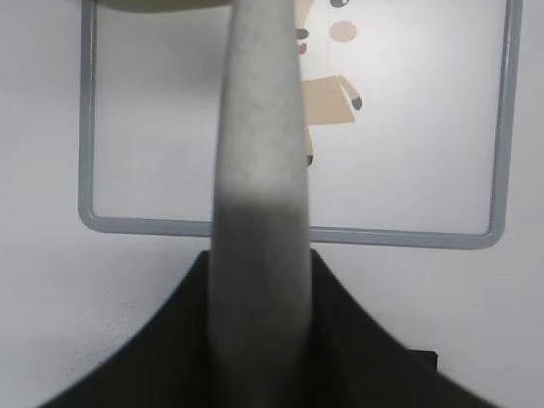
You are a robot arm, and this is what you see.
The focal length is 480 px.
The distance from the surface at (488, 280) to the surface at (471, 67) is 0.109 meters.
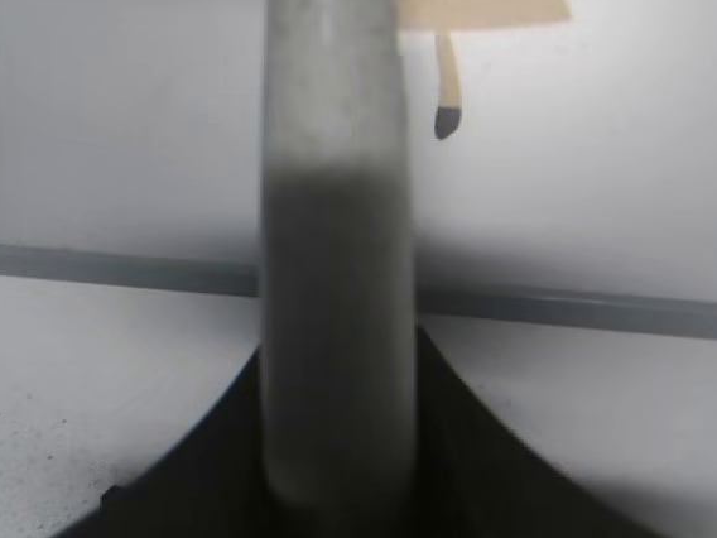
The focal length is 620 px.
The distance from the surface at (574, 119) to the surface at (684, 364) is 0.058 meters.
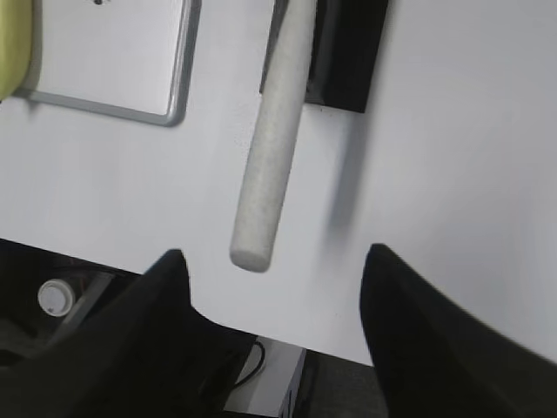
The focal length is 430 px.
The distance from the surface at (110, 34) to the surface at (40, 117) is 0.090 meters.
